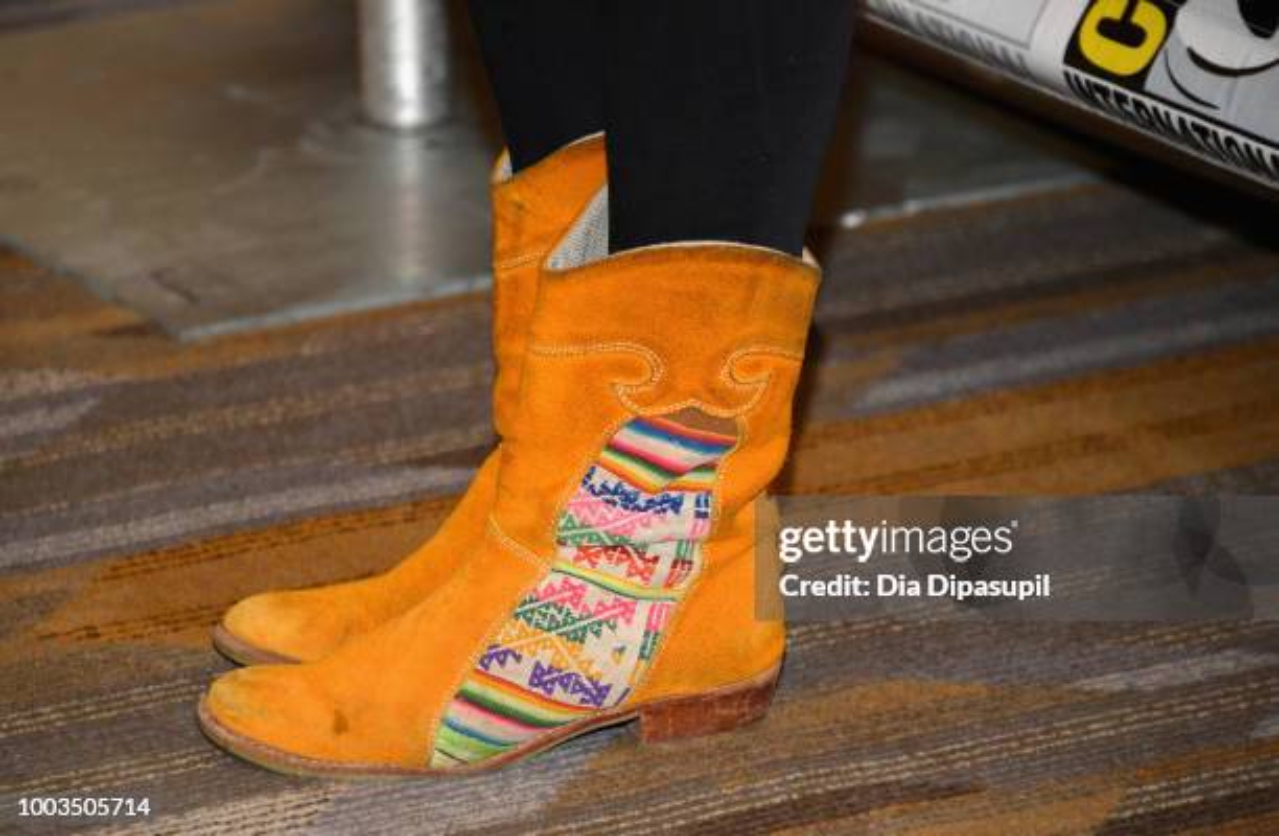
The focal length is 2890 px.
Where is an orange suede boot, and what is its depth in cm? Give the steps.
Location: (584, 536)
Edges: (366, 774), (809, 264)
Span in pixels = sqrt((809 - 366)^2 + (774 - 264)^2) = 676 px
Actual span ≈ 31.4 cm
Depth = focal length * actual span / span in pixels = 2890 * 31.4 / 676 = 134.2 cm
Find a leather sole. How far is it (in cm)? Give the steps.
Location: (648, 720)
Edges: (218, 745), (765, 707)
Span in pixels = sqrt((765 - 218)^2 + (745 - 707)^2) = 548 px
Actual span ≈ 26.7 cm
Depth = focal length * actual span / span in pixels = 2890 * 26.7 / 548 = 140.8 cm
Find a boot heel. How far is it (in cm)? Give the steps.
Location: (707, 711)
Edges: (640, 730), (776, 686)
Span in pixels = sqrt((776 - 640)^2 + (730 - 686)^2) = 143 px
Actual span ≈ 7.0 cm
Depth = focal length * actual span / span in pixels = 2890 * 7.0 / 143 = 141.5 cm
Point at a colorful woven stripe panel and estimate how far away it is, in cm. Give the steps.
Location: (594, 594)
Edges: (456, 765), (703, 431)
Span in pixels = sqrt((703 - 456)^2 + (765 - 431)^2) = 415 px
Actual span ≈ 19.4 cm
Depth = focal length * actual span / span in pixels = 2890 * 19.4 / 415 = 135.1 cm
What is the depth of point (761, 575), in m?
1.388
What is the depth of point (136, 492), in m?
1.670
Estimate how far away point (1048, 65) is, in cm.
165.8
